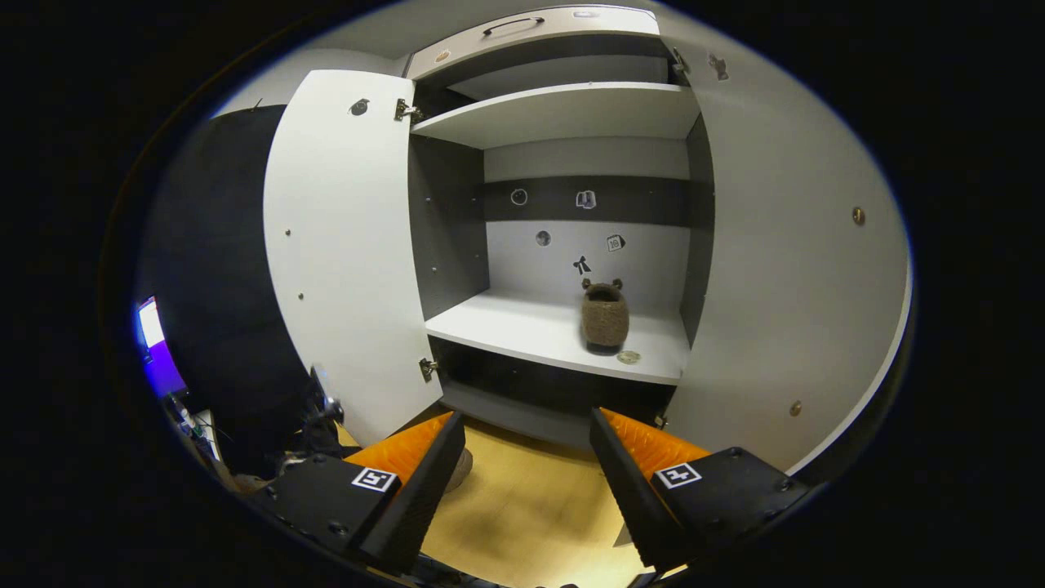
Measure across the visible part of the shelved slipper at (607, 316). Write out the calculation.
Physical size ~ 7.6 cm
Endpoints: (580, 316), (629, 317)
Apparent size = sqrt((629 - 580)**2 + (317 - 316)**2) = 49 px
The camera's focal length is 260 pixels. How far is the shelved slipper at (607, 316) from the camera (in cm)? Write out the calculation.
Distance from the camera = focal length * physical size / apparent size = 260 * 7.6 / 49 = 40.3 cm
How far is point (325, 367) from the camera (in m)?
0.302
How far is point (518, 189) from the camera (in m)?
0.583
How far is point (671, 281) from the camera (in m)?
0.516
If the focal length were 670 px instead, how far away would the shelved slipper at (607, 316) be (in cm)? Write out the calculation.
Distance from the camera = focal length * physical size / apparent size = 670 * 7.6 / 49 = 103.9 cm
